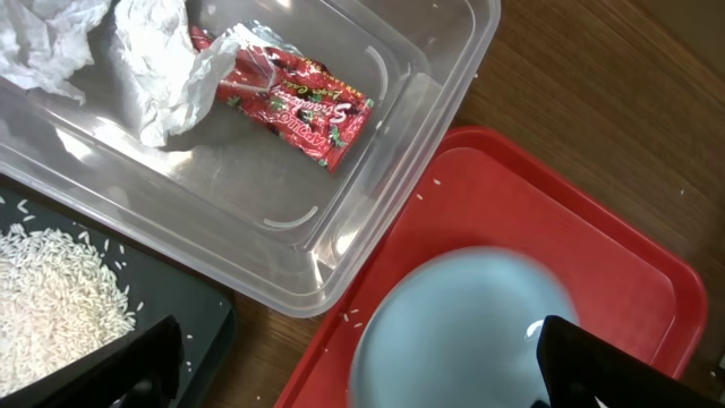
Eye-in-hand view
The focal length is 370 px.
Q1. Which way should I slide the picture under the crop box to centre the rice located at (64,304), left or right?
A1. right

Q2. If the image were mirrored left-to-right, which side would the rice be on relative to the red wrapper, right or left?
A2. right

